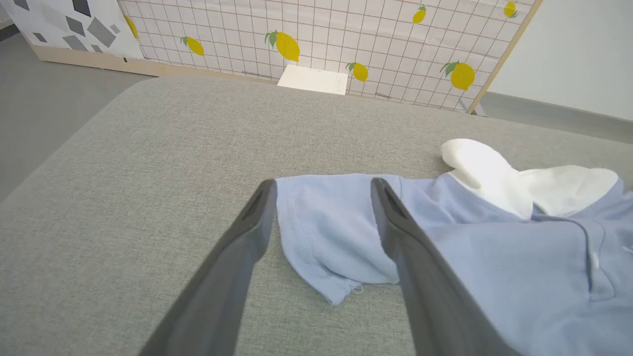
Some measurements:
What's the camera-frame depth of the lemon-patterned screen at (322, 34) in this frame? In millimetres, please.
754 millimetres

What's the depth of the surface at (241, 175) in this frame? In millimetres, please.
252 millimetres

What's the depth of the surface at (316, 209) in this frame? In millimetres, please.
209 millimetres

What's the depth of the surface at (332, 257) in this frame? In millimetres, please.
189 millimetres

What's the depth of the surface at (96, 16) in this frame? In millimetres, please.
805 millimetres

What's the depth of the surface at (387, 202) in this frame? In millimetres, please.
92 millimetres

